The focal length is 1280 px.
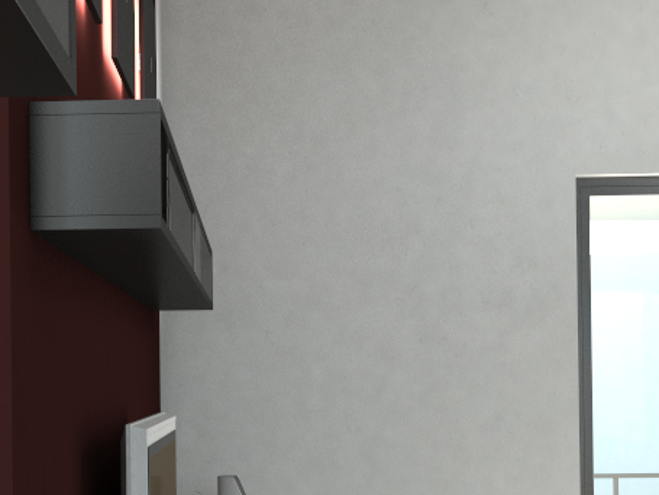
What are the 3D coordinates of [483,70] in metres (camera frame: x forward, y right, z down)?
(7.16, 0.82, -0.95)

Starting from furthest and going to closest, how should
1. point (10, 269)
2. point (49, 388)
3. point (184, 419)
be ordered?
point (184, 419) > point (49, 388) > point (10, 269)

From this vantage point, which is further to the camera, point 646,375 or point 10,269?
point 646,375

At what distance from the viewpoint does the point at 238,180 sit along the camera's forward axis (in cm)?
702

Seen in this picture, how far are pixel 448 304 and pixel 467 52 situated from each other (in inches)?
53.7

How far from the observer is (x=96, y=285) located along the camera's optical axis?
4.17 m

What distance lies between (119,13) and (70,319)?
1.46 m

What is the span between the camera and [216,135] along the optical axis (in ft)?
23.1

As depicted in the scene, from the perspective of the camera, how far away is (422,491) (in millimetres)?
6909

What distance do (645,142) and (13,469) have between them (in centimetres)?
518

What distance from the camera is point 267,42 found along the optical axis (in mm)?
7109

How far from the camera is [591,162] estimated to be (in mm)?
7140

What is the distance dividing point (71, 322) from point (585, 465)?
13.8 feet

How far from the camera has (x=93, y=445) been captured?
13.1 ft

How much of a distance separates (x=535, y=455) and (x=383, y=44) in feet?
7.76

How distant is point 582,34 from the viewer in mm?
7210

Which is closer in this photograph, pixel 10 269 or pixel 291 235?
pixel 10 269

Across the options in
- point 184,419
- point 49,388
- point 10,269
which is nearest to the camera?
point 10,269

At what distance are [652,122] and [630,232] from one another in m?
0.59

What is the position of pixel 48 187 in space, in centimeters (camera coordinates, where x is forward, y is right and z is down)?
(297, -65, -14)

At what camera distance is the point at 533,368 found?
276 inches

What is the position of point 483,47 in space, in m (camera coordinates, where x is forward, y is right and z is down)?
(7.17, 0.82, -1.07)

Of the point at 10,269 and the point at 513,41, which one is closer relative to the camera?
the point at 10,269
